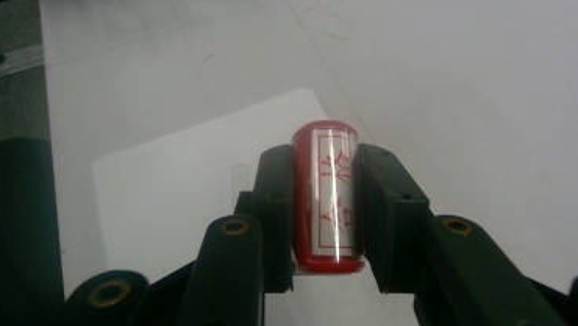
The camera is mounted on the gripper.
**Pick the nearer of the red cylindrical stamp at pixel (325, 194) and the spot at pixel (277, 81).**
the red cylindrical stamp at pixel (325, 194)

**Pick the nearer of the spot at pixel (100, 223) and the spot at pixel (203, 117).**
the spot at pixel (100, 223)

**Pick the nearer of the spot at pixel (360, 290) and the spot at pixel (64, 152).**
the spot at pixel (360, 290)

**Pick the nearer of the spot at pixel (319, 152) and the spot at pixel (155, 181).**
the spot at pixel (319, 152)

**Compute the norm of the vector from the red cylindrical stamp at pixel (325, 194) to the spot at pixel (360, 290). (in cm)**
approx. 11.1 centimeters

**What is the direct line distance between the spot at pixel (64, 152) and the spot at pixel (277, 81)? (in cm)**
approx. 15.0 centimeters

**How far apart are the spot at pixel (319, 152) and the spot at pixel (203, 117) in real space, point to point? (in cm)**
approx. 15.3 centimeters

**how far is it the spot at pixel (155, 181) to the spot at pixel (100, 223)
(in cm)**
approx. 3.8 centimeters

